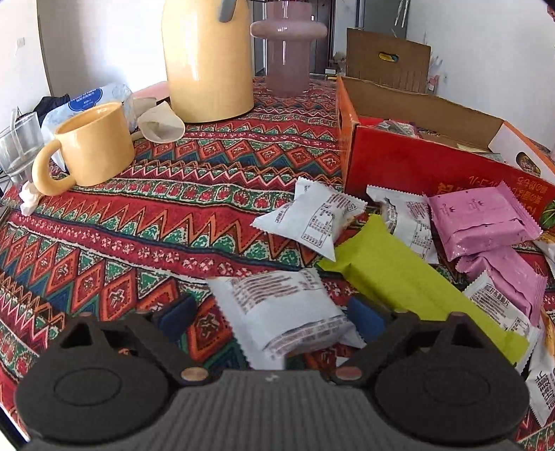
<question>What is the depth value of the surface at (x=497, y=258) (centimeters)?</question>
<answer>15.1 centimeters</answer>
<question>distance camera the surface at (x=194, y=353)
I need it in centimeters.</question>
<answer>12.9 centimeters</answer>
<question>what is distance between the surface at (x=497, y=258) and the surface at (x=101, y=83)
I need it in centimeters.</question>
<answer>375.8 centimeters</answer>
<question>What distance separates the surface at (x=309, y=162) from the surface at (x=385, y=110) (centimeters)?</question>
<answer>20.3 centimeters</answer>
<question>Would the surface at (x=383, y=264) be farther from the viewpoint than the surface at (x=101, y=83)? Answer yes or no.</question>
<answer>No</answer>
